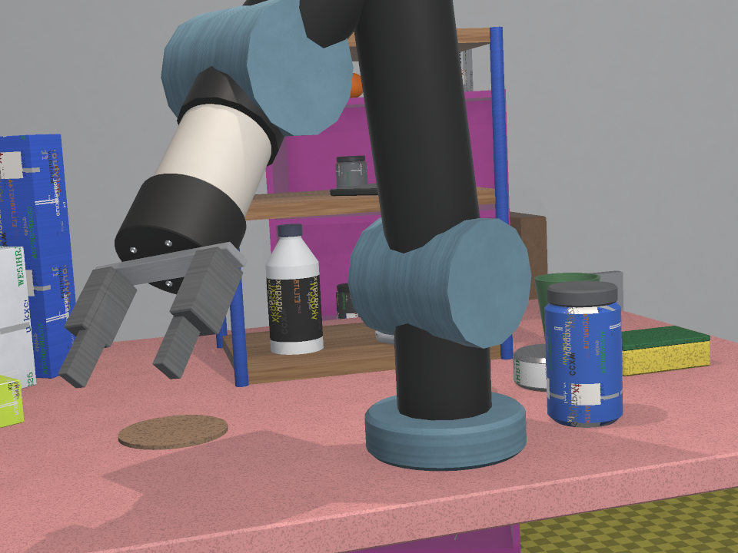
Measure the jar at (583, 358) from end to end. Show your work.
Physical size ≈ 13.1 cm
Endpoints: (581, 281), (585, 427)
Size in the image = √((585 - 581)² + (427 - 281)²) = 146 px
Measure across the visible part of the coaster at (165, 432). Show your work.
Physical size ≈ 10.0 cm
Endpoints: (118, 439), (226, 425)
Size in the image = √((226 - 118)² + (439 - 425)²) = 109 px
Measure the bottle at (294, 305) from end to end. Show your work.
Physical size ≈ 15.3 cm
Endpoints: (289, 224), (297, 353)
Size in the image = √((297 - 289)² + (353 - 224)²) = 129 px
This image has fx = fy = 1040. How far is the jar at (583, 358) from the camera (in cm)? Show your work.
Distance from the camera = focal length × physical size / size in the image = 1040 × 13.1 / 146 = 93.3 cm
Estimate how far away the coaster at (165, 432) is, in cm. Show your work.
Distance from the camera = focal length × physical size / size in the image = 1040 × 10.0 / 109 = 95.4 cm
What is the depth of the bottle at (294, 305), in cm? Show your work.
Distance from the camera = focal length × physical size / size in the image = 1040 × 15.3 / 129 = 123.3 cm
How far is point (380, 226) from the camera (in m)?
0.89
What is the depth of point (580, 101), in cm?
449.9
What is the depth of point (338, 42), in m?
0.81
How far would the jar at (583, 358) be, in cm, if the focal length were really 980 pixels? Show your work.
Distance from the camera = focal length × physical size / size in the image = 980 × 13.1 / 146 = 87.9 cm
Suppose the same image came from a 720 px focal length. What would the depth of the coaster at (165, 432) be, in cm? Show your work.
Distance from the camera = focal length × physical size / size in the image = 720 × 10.0 / 109 = 66.1 cm
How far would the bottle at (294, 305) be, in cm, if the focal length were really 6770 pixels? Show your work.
Distance from the camera = focal length × physical size / size in the image = 6770 × 15.3 / 129 = 803.0 cm
